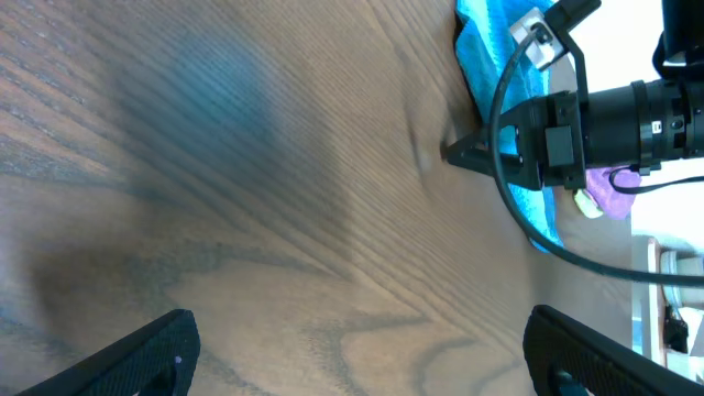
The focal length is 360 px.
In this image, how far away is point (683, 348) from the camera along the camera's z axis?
3.443 ft

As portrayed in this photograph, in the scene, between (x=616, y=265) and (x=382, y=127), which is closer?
(x=382, y=127)

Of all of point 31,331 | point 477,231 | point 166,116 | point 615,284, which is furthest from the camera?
point 615,284

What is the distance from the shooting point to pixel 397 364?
0.26m

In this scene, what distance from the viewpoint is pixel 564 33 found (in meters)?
0.24

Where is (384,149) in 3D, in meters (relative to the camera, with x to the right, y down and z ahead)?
(0.022, -0.037, 0.265)

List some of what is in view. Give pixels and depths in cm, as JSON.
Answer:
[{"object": "cloth", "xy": [483, 55], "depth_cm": 33.7}]

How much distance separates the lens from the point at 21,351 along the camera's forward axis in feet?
0.41

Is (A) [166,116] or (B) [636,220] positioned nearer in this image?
(A) [166,116]

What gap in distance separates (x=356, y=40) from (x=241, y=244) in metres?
0.16

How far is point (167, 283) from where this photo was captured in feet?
0.52

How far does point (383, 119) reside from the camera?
0.27 metres

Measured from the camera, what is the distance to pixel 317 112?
0.22 m

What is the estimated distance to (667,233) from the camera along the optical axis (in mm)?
1125

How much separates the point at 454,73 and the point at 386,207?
16.8 centimetres

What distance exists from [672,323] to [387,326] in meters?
1.28

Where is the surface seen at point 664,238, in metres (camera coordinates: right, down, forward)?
(1.004, 0.127, 1.145)

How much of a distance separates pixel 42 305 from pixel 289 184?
11.9cm
